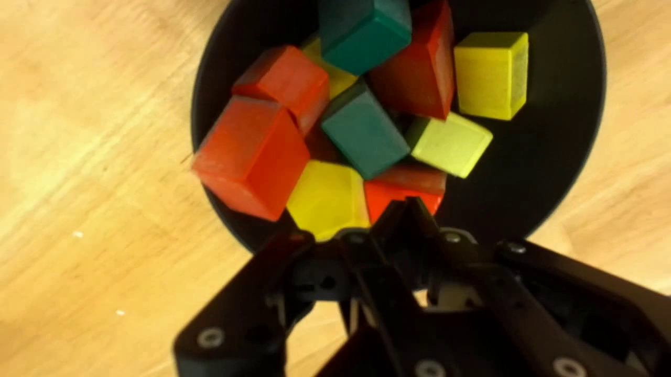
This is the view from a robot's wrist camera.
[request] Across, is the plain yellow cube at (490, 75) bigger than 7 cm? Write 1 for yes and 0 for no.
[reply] 0
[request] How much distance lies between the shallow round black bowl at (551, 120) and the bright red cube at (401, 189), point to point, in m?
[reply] 0.077 m
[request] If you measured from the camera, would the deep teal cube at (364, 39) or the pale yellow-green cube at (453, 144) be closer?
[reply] the deep teal cube
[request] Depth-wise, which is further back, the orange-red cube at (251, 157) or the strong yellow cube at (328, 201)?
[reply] the strong yellow cube
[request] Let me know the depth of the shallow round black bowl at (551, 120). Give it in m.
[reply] 0.182 m
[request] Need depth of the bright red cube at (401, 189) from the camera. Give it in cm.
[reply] 19.5 cm
